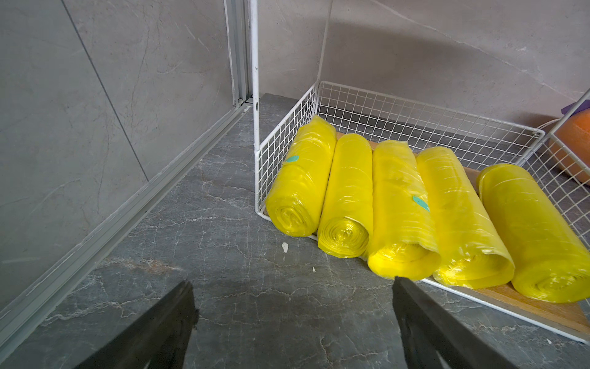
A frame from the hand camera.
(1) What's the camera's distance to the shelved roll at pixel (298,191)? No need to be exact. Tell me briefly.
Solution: Roughly 7 inches from the viewpoint.
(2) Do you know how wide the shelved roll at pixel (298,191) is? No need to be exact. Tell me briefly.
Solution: I'd put it at 2 inches.
